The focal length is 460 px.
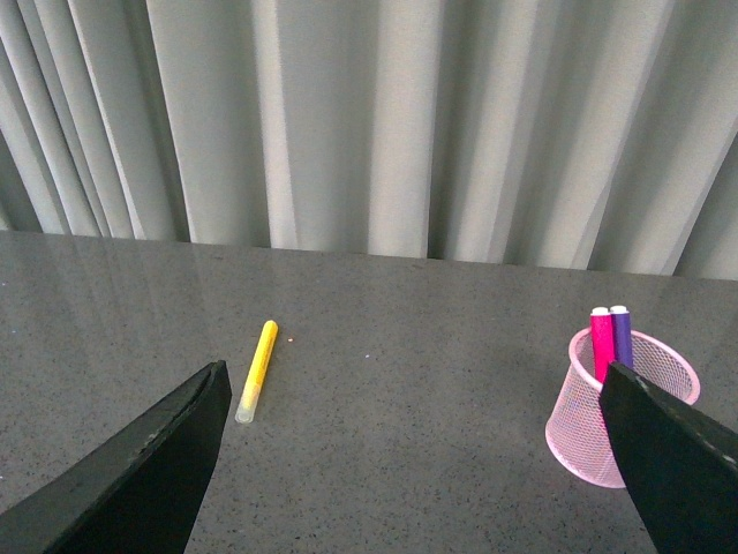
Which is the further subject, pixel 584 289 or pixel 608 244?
pixel 608 244

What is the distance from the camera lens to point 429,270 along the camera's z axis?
2.132 ft

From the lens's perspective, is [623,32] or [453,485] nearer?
[453,485]

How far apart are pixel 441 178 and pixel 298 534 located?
480 mm

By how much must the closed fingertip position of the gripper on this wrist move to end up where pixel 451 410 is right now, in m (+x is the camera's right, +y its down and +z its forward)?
(0.067, 0.096, 0.325)

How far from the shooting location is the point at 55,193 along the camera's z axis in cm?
66.4

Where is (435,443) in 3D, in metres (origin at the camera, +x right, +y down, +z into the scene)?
(0.057, 0.137, 0.394)

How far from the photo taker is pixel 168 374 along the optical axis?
0.45 meters

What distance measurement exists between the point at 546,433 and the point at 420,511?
14.2 cm

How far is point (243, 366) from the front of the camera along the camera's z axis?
0.46 meters

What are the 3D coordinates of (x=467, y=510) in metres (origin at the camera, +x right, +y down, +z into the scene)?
(0.074, 0.170, 0.343)

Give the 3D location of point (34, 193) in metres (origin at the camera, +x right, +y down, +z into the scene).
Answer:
(-0.485, -0.130, 0.659)

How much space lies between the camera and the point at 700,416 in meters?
0.08

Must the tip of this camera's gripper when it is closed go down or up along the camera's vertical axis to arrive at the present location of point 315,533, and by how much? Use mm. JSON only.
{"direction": "down", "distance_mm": 155}

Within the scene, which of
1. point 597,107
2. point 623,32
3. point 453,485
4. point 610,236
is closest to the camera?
point 453,485

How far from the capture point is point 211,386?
9.0cm

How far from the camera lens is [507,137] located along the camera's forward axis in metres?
0.57

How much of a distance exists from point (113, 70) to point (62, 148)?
140mm

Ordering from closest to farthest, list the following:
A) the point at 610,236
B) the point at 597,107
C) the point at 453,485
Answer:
the point at 453,485 < the point at 597,107 < the point at 610,236

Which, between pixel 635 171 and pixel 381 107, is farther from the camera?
pixel 635 171

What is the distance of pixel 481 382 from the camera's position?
0.46 metres

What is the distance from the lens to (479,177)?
609mm

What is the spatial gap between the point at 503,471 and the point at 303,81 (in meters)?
0.47

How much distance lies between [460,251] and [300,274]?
0.772ft

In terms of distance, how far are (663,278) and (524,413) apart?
0.39 m

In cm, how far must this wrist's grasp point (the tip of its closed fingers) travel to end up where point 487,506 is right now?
29.7

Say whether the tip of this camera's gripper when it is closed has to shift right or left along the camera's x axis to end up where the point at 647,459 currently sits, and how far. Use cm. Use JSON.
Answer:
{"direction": "right", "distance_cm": 4.3}
